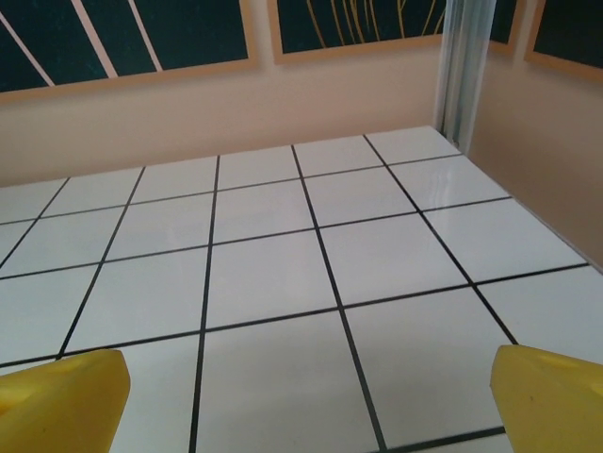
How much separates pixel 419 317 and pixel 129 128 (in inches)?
16.67

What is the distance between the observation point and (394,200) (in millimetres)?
375

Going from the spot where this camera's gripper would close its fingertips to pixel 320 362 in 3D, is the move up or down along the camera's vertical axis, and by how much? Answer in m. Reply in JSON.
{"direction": "down", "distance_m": 0.049}

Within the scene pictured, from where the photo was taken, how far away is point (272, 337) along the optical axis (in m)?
0.253

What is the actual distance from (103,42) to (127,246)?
24.8cm

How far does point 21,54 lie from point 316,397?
1.582 feet

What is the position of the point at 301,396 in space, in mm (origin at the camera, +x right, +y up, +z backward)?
(0, -97, -217)

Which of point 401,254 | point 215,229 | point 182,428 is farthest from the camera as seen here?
point 215,229

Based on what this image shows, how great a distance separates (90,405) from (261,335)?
0.181 m

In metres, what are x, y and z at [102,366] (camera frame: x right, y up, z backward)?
(-0.045, -0.031, -0.083)

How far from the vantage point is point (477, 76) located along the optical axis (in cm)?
47.0

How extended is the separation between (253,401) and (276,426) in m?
0.021

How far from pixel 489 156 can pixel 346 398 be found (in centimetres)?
38.5

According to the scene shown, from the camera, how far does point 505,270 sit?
0.930 feet

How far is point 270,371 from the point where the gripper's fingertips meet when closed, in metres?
0.151

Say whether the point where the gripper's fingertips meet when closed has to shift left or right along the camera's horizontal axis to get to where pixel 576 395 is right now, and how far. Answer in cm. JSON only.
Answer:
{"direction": "right", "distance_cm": 4.7}

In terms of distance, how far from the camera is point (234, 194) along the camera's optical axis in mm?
413

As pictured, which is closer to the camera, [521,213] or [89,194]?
[521,213]

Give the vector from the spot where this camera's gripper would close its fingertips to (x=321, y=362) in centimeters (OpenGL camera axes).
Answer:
(1.1, -4.9, -14.1)

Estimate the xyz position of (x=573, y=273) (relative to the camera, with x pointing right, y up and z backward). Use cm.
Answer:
(20.3, -3.2, -27.4)

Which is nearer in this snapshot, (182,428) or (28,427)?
(28,427)

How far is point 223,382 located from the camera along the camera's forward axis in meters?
0.229

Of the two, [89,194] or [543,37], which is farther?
[89,194]

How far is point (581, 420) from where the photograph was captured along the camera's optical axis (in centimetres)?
6.4

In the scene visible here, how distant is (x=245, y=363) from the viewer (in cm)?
23.8

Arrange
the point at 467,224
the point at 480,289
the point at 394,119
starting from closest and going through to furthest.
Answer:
1. the point at 480,289
2. the point at 467,224
3. the point at 394,119

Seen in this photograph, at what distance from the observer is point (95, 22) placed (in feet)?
1.344
